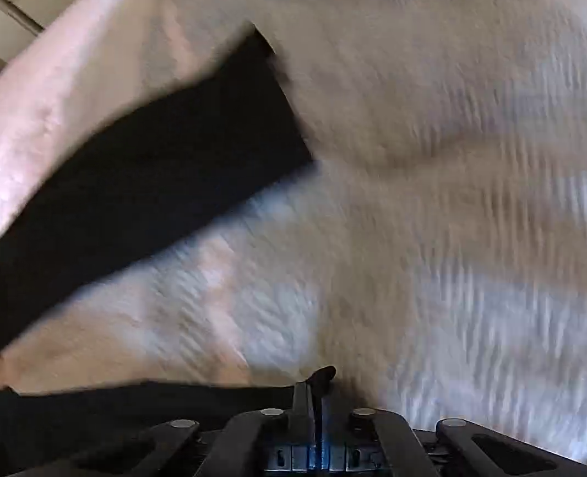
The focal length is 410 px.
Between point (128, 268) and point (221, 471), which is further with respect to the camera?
point (128, 268)

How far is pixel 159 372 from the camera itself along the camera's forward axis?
23.5 centimetres

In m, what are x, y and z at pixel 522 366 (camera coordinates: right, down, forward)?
(0.095, 0.050, 0.144)

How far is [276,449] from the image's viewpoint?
84 millimetres

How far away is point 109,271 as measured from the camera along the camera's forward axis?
29.4cm

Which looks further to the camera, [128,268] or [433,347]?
[128,268]

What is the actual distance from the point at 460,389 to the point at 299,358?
80 millimetres

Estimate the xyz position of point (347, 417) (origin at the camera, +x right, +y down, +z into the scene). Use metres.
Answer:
(0.014, 0.045, 0.096)

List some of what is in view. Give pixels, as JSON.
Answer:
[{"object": "pink sheet", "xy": [14, 134]}, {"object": "black hem", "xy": [152, 404]}, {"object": "pale herringbone blanket", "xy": [510, 216]}]

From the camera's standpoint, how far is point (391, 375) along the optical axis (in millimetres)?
170

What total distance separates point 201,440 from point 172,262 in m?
0.20

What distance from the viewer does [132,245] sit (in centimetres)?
29.0

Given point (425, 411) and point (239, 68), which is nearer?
point (425, 411)

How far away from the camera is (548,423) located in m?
0.13

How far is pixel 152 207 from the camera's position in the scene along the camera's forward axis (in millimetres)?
293

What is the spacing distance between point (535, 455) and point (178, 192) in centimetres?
27.1

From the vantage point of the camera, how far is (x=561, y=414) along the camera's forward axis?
12.7 centimetres

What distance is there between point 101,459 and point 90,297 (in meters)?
0.26
